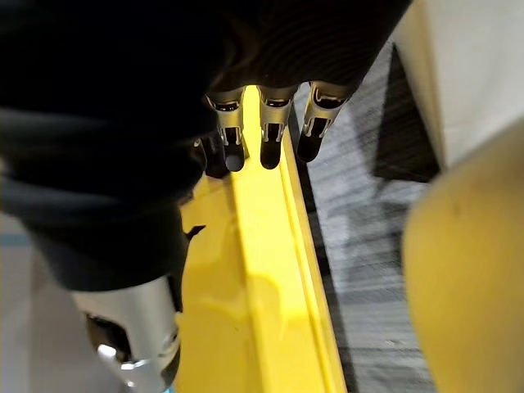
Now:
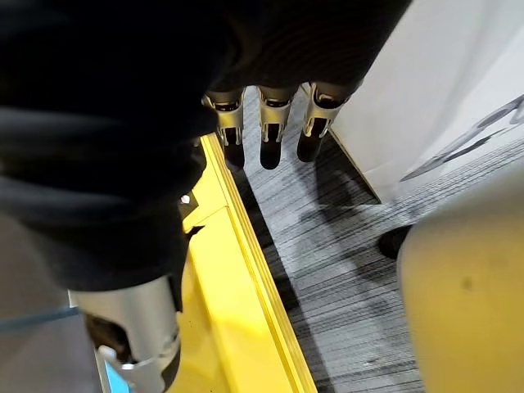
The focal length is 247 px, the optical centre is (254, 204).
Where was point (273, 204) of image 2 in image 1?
[323, 170]
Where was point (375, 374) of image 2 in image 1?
[396, 354]
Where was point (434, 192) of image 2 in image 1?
hidden
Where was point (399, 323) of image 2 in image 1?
hidden
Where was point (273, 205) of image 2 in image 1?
[323, 171]
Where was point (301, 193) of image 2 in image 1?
[357, 162]
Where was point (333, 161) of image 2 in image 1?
[401, 131]
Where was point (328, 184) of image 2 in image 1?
[390, 156]
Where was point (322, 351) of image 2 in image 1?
[346, 322]
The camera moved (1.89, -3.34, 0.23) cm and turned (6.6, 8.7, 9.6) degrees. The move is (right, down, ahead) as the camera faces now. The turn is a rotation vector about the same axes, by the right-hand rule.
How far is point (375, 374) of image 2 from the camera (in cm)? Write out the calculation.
Match in image 1: (396, 354)
Lens distortion: small
Corrected for the turn = (396, 354) rotated by (-6.6, -8.7, -9.6) degrees = (382, 358)
Shift in y = 358 − 374 = -16 px
Pixels from centre = 358 − 204 = 154 px
Depth = (focal length × move down − pixels from centre × move ahead) ÷ shift = (247 × (-3.34) − 154 × 0.23) ÷ (-16) = (-824.98 − 35.42) ÷ (-16) = -860.4 ÷ (-16) = 53.8 cm
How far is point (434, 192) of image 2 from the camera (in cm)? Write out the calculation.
Match in image 1: hidden, so can't triangulate
Depth ≈ 47.5 cm
